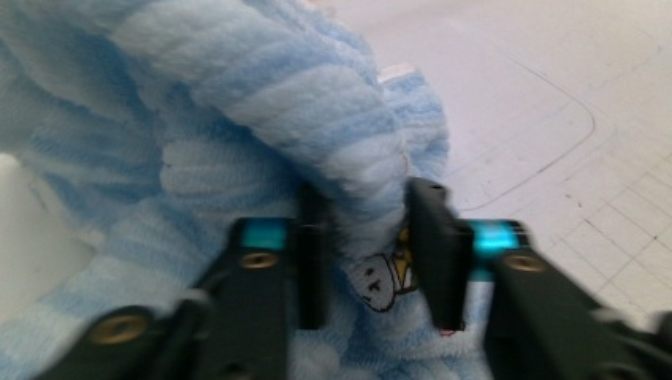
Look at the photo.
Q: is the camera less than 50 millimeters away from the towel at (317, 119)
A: no
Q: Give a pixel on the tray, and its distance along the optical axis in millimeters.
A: not in view
